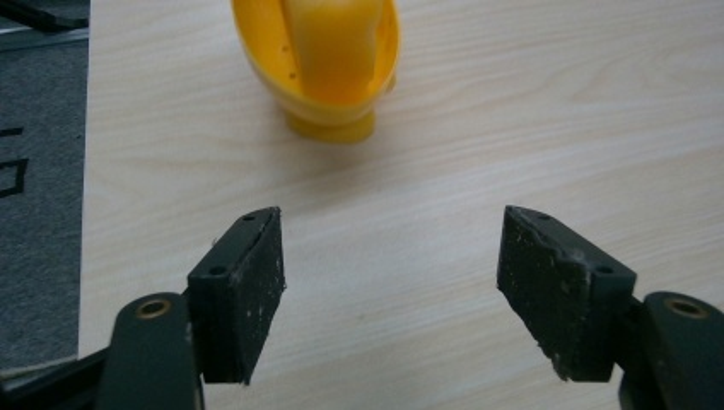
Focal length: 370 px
Q1. If I'm looking through this camera, how far away is the surface at (x=152, y=164)? Answer in cm. Roughly is fine.
A1. Maybe 19 centimetres.

Q2. depth from camera for the surface at (x=268, y=383)
Answer in cm. Roughly is fine.
A2. It's roughly 15 centimetres from the lens.

Q3. Depth to the surface at (x=391, y=351), please. Answer in cm. Roughly is fine.
A3. 16 centimetres, roughly.

